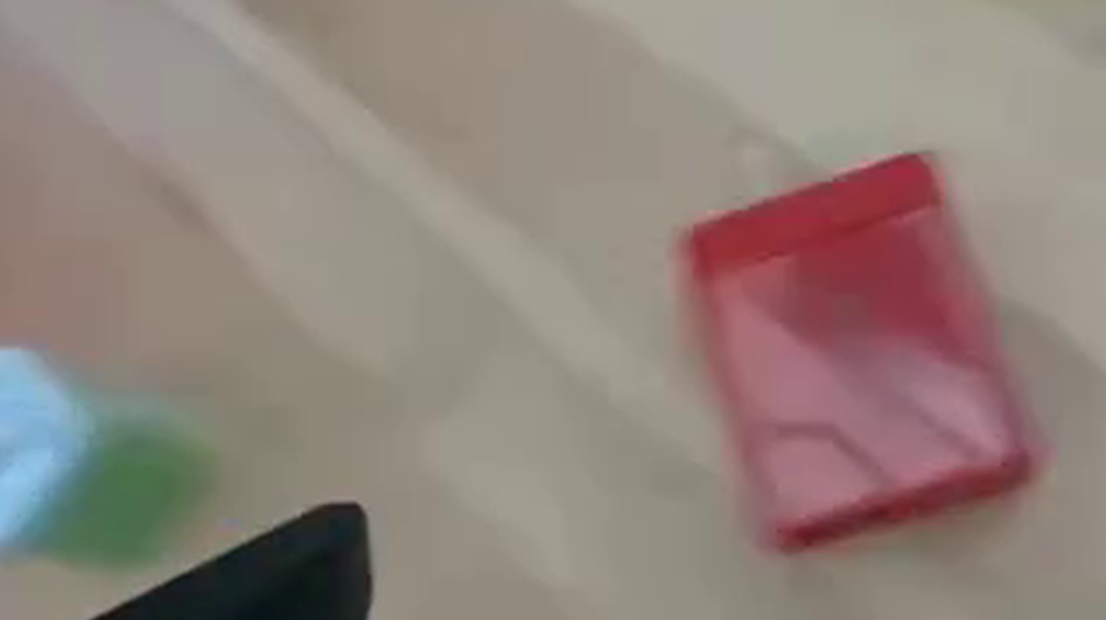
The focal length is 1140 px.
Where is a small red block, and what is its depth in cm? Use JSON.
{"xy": [859, 348], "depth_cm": 18.2}
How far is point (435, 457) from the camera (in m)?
0.227
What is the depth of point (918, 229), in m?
0.185
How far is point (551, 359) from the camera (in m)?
0.227
